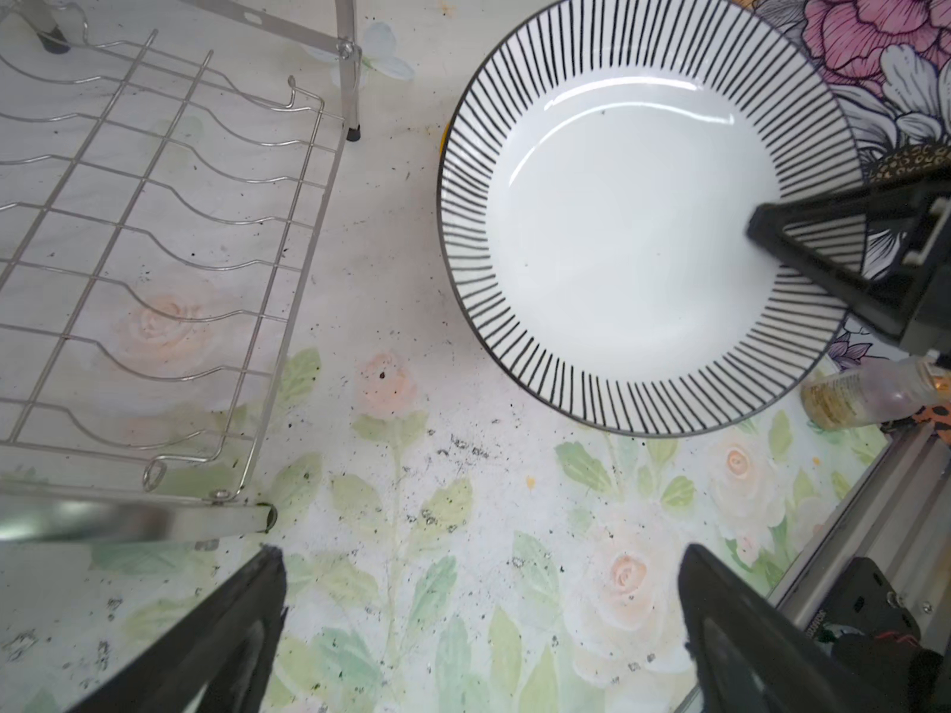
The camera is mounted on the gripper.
Would a person facing the camera need to reach to their left to get the steel dish rack at column 128, row 186? -> no
Where should a robot be, left or right of the striped plate at column 644, row 117, to pull it away from the side edge of the picture it's nearest? -> left
